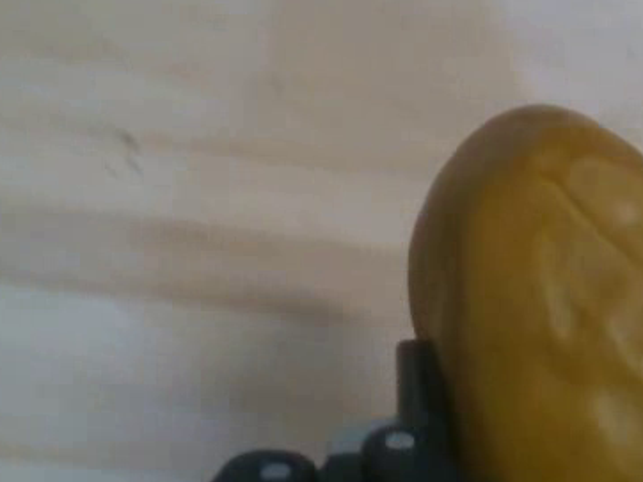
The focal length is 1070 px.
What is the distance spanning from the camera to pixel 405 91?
336 mm

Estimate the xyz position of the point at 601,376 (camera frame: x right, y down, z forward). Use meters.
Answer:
(0.040, 0.019, 0.152)

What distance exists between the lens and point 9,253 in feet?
1.022

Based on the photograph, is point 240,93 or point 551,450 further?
point 240,93

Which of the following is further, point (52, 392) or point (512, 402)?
point (52, 392)

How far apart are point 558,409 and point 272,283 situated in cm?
17.1

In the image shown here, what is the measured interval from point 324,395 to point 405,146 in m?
0.081

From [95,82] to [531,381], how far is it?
213mm

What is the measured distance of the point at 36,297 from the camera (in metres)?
0.309

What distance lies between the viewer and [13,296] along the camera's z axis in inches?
12.13

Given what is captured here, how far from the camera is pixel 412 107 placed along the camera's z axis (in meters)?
0.335

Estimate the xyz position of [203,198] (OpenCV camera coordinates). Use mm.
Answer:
(-35, -13, 321)

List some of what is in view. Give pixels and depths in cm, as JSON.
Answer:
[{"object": "yellow-brown potato", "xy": [569, 319], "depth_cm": 15.4}, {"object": "board", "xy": [158, 143], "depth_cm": 32.4}]

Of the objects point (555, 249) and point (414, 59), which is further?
point (414, 59)

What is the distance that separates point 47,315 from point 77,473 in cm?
4.5

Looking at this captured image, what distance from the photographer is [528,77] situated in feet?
1.121

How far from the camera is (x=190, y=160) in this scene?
0.324m

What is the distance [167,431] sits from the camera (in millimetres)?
302
